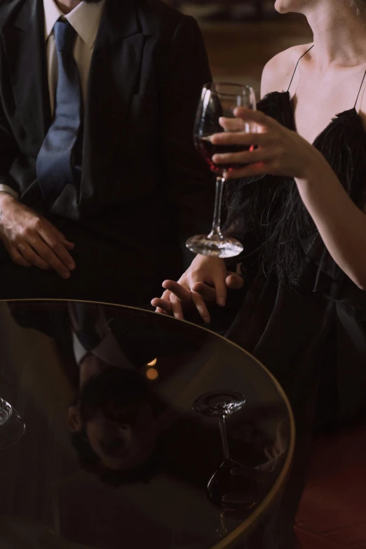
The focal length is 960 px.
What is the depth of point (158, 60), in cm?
176.0
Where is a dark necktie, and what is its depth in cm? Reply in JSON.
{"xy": [63, 121], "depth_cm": 180.6}
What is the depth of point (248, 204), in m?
1.553
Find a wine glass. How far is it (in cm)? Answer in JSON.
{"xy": [202, 134], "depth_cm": 118.3}
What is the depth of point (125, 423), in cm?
118.0
